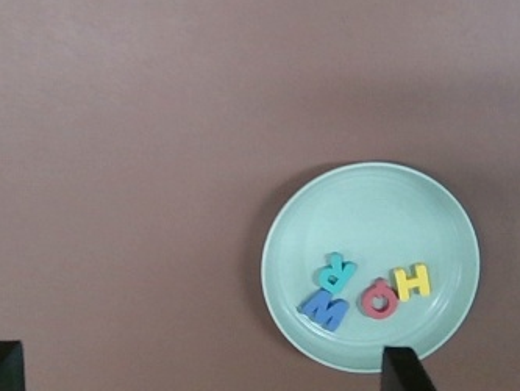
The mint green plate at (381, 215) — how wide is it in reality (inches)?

Something like 7.8 inches.

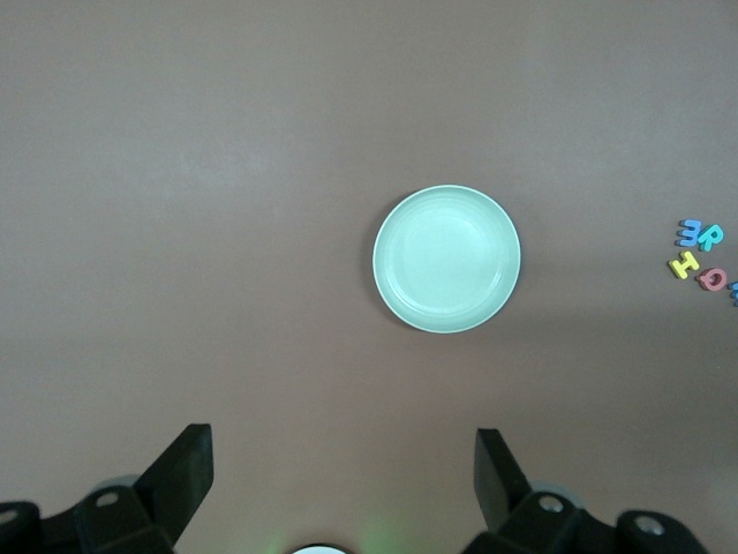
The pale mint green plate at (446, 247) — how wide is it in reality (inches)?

Something like 7.8 inches.

